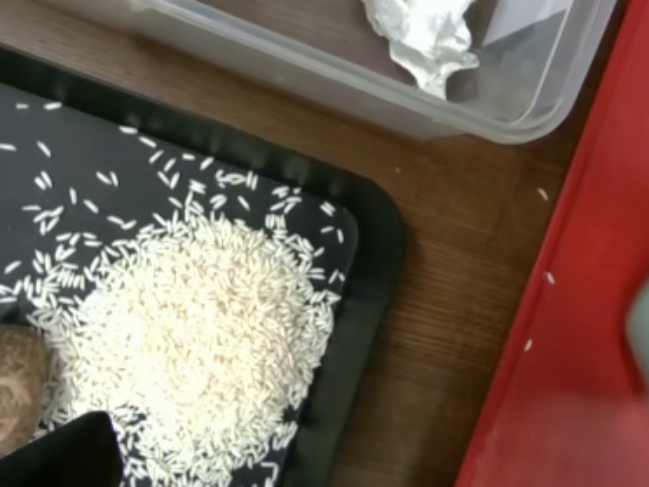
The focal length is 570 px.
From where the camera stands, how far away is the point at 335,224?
9.83 inches

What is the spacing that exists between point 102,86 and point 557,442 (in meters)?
0.257

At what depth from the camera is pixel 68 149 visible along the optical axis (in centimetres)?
23.4

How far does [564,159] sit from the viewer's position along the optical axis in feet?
0.864

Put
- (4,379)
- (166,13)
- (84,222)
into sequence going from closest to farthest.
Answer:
(166,13) → (4,379) → (84,222)

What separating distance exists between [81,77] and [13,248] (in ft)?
0.239

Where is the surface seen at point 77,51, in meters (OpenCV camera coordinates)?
(-0.096, -0.075, 0.234)

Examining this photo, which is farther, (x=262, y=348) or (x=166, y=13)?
(x=262, y=348)

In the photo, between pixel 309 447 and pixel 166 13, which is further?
pixel 309 447

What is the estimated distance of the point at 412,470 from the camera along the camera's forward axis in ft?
0.868

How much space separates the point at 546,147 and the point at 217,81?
154 mm

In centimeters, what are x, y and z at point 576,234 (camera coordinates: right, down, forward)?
(12.4, -0.4, 26.5)

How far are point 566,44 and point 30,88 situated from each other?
19.5 centimetres

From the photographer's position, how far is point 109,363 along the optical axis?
9.47 inches

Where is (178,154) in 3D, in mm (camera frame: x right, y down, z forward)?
(-58, -36, 239)

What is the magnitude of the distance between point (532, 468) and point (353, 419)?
3.78 inches

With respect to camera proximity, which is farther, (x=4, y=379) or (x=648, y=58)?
(x=648, y=58)

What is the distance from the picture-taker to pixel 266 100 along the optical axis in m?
0.245

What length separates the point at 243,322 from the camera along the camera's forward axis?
246 millimetres

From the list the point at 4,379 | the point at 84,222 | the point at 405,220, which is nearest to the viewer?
the point at 4,379

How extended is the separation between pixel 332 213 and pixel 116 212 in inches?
3.42

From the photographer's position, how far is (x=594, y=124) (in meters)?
0.261

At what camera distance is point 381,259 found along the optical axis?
9.75 inches
